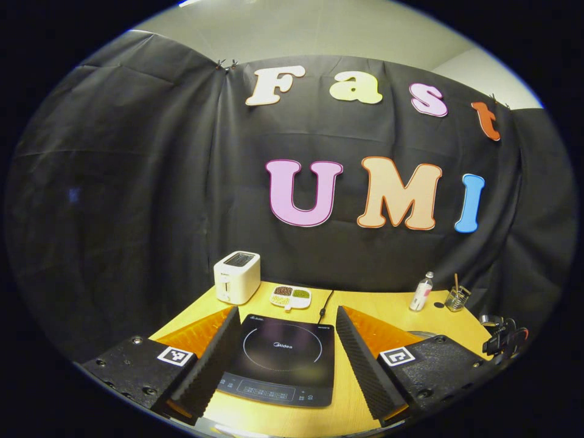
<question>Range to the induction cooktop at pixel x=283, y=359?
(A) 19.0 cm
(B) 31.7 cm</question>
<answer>(B)</answer>
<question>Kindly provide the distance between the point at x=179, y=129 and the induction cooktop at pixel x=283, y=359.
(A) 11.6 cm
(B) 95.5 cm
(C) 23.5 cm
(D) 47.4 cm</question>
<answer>(B)</answer>
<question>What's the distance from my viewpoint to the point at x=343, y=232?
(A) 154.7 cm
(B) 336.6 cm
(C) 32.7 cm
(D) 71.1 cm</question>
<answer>(D)</answer>
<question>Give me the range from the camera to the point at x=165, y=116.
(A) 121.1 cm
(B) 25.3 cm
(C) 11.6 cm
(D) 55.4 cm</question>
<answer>(D)</answer>
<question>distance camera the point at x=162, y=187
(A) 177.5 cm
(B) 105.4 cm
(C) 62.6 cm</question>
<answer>(C)</answer>
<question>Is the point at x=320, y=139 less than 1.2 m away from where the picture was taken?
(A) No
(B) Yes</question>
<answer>(B)</answer>
